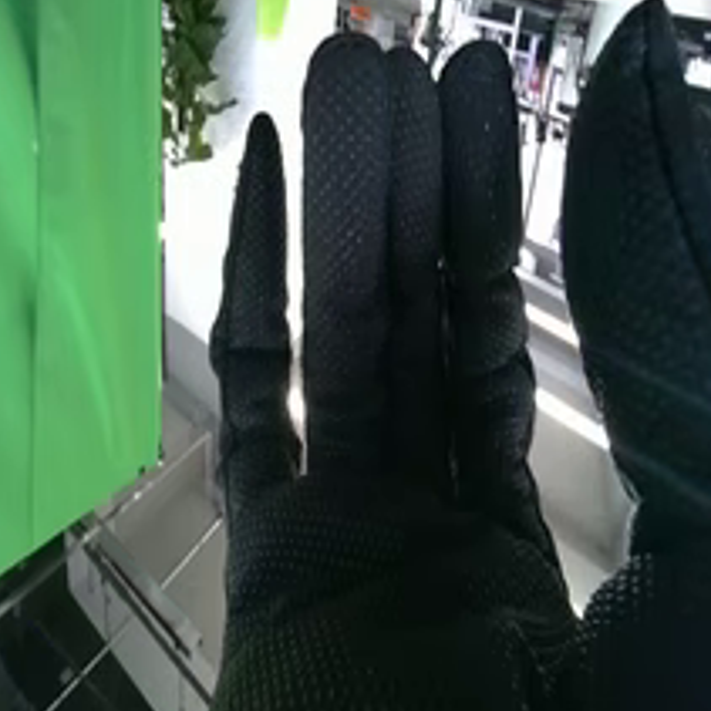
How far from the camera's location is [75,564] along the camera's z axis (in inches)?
103.34

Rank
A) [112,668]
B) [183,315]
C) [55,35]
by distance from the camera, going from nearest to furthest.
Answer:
[55,35], [112,668], [183,315]

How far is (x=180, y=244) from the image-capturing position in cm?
337.0

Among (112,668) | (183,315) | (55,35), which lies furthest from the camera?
(183,315)

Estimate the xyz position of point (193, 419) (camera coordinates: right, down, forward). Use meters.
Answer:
(-1.505, 0.334, 3.533)

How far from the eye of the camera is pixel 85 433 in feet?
4.057

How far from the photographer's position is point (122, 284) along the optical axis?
1.229m

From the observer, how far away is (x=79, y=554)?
101.83 inches

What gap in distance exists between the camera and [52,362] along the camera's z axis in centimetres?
111.1

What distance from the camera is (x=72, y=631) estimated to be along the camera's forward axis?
254.1 cm

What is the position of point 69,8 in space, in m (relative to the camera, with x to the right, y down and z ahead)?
(-0.736, -0.502, 0.961)

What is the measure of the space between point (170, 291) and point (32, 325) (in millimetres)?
2643

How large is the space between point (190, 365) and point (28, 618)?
1.577 metres

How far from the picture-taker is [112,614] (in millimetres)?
2539

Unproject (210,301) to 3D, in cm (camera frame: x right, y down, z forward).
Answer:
(-128.9, -27.1, 337.4)

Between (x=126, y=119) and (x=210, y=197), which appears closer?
(x=126, y=119)

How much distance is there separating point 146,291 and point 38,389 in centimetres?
34.0

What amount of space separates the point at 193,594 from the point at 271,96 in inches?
85.27

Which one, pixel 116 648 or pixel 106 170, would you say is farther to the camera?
pixel 116 648

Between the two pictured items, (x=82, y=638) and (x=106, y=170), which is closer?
(x=106, y=170)

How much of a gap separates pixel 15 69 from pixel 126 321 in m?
0.490

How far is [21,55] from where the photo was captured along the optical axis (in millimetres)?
911

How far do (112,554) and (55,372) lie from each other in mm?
1774
